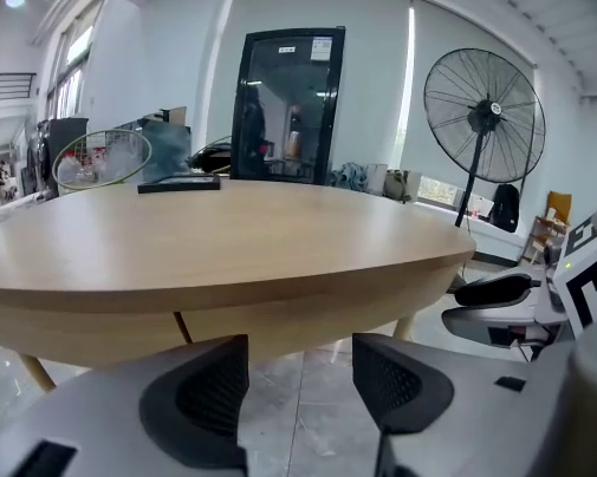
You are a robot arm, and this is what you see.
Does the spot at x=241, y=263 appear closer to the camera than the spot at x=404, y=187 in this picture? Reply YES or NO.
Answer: YES
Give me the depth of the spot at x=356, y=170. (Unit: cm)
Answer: 134.0 centimetres
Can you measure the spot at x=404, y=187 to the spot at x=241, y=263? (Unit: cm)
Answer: 149.3 centimetres
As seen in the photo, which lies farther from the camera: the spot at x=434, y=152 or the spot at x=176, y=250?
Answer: the spot at x=434, y=152
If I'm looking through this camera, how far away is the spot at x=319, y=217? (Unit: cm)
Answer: 20.7 centimetres
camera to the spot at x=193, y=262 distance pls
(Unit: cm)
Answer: 9.2 centimetres
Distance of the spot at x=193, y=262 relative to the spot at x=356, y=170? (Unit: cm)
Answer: 146.2 centimetres
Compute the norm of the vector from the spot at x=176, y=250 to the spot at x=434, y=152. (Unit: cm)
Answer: 192.6 centimetres
